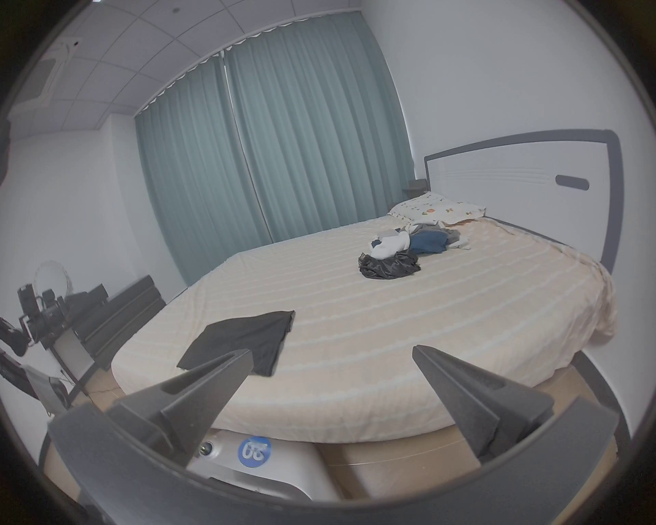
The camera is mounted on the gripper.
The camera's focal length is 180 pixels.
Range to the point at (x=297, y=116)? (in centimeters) 143 cm
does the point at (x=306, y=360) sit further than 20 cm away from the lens yes
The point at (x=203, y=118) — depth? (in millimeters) 1382 mm
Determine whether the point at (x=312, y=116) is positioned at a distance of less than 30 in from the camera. no
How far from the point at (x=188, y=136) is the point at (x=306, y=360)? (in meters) 2.56 m
